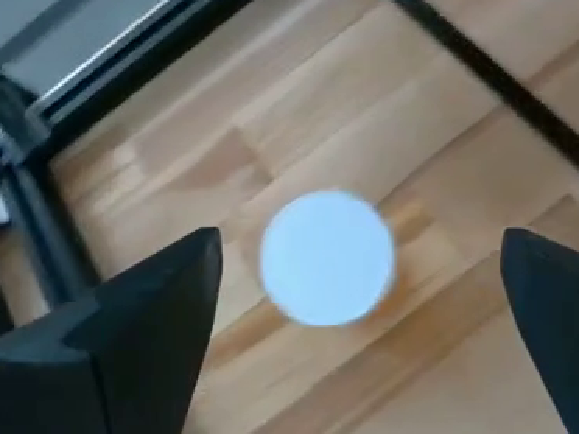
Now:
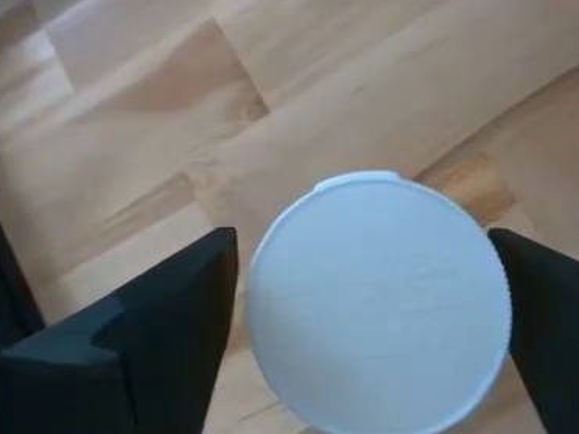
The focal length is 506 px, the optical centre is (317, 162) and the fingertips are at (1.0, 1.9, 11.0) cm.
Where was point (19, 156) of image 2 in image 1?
[112, 225]
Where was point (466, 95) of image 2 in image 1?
[396, 156]
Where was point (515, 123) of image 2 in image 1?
[428, 170]
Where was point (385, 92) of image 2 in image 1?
[345, 160]
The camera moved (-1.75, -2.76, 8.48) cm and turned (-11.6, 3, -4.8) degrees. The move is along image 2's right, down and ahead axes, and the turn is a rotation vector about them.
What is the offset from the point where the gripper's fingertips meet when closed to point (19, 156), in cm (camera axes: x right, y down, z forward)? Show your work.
Match in image 1: (112, 225)
Lens distortion: small
Corrected for the turn = (112, 225) rotated by (11.6, -3, 4.8) degrees = (80, 104)
Shift in x = 80 - 19 = 61 px
Pixels from centre = 80 - 317 = -237 px
Depth = (focal length * move right - pixels from centre * move ahead) / shift = (506 * (-1.75) - (-237) * 8.48) / 61 = (-885.5 - (-2009.76)) / 61 = 1124.26 / 61 = 18.4 cm
Right of the camera = (x - centre x) * depth / focal length = (19 - 317) * 18.4 / 506 = -10.8 cm
Down from the camera = (y - centre y) * depth / focal length = (156 - 162) * 18.4 / 506 = -0.2 cm
From the fingertips = (right, down, depth) - fingertips = (-10.8, -0.2, 18.4) - (1.0, 1.9, 11.0) = (-11.8, -2.1, 7.4) cm
Between the fingers? no
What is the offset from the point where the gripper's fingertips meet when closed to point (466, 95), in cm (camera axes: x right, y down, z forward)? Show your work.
Match in image 1: (396, 156)
Lens distortion: small
Corrected for the turn = (396, 156) rotated by (11.6, -3, 4.8) degrees = (375, 58)
Shift in x = 375 - 466 = -91 px
Pixels from centre = 375 - 317 = 58 px
Depth = (focal length * move right - pixels from centre * move ahead) / shift = (506 * (-1.75) - 58 * 8.48) / (-91) = (-885.5 - 491.84) / (-91) = -1377.34 / (-91) = 15.1 cm
Right of the camera = (x - centre x) * depth / focal length = (466 - 317) * 15.1 / 506 = 4.4 cm
Down from the camera = (y - centre y) * depth / focal length = (95 - 162) * 15.1 / 506 = -2.0 cm
From the fingertips = (right, down, depth) - fingertips = (4.4, -2.0, 15.1) - (1.0, 1.9, 11.0) = (3.4, -3.9, 4.1) cm
Between the fingers? no
